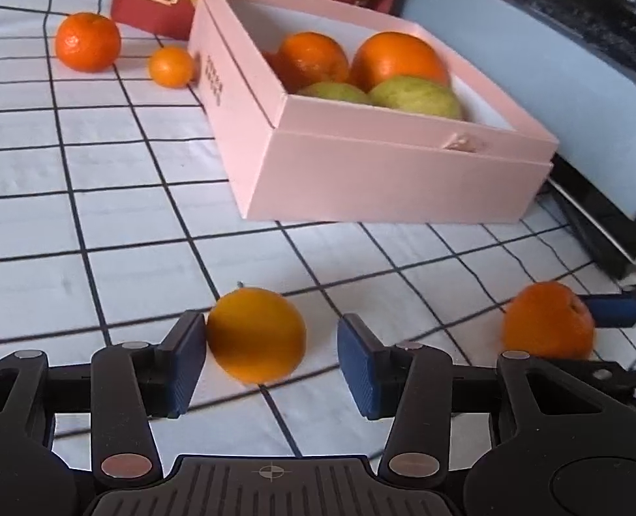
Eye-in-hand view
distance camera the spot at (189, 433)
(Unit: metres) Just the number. 0.147
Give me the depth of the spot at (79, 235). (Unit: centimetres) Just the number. 18.8
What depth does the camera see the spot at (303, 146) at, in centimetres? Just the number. 20.9
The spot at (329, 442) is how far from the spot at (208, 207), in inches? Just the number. 4.9
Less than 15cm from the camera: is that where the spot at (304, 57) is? Nope.
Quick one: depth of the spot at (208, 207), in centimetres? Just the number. 22.9
